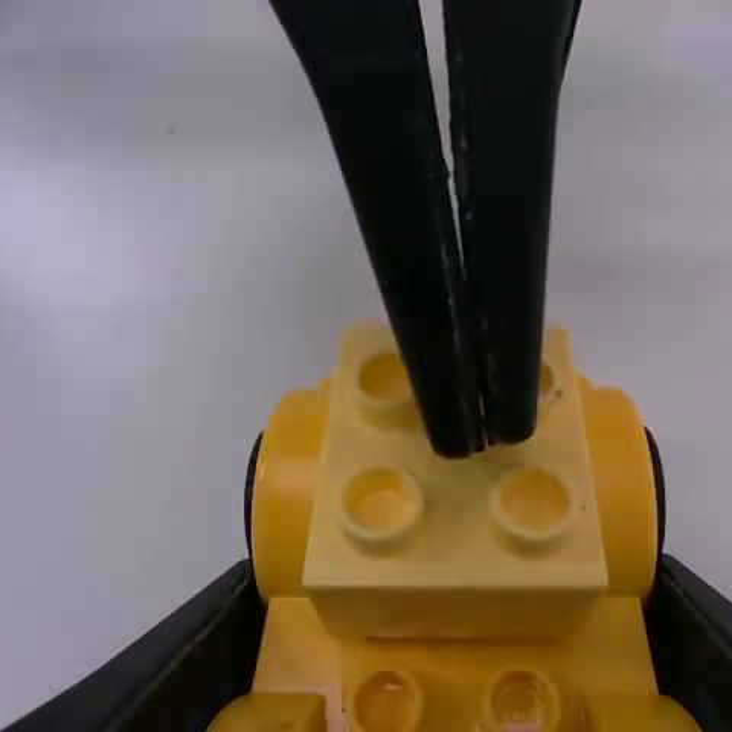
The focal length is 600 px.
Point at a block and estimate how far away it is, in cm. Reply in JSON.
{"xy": [484, 545], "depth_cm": 6.3}
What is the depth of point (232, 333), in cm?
14.6
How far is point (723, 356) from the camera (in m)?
0.135
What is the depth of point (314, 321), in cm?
14.7
